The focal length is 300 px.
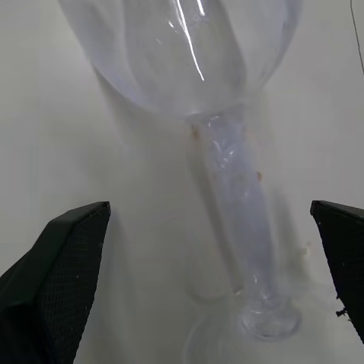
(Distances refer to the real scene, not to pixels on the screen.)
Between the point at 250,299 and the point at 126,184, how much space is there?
0.237 ft

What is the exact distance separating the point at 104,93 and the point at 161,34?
32mm

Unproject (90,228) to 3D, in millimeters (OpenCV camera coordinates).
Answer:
(-26, 13, 84)

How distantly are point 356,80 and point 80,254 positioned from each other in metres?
0.18

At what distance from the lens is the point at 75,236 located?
7.3cm

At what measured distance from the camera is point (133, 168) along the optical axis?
0.12 m

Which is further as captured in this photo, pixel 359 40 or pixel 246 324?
pixel 359 40

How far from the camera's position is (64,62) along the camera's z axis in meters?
0.11

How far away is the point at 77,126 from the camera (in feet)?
0.38

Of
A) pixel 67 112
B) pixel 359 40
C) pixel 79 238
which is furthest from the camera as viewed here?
pixel 359 40

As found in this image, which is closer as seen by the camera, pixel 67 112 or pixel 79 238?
pixel 79 238

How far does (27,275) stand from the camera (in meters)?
0.06

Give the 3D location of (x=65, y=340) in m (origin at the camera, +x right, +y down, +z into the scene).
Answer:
(-0.026, 0.035, 0.066)

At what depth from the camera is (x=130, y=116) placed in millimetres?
121

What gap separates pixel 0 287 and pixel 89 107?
7.5 centimetres

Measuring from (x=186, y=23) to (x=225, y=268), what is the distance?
10.2 cm

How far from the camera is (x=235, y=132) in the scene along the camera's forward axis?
0.407 feet

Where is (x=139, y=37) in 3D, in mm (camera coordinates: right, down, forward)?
(-17, -56, 117)

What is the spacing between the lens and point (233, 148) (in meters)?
0.12

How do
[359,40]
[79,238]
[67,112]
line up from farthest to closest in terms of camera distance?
[359,40] → [67,112] → [79,238]

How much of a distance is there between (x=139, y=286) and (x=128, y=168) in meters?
0.05

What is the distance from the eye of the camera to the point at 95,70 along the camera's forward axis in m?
0.12
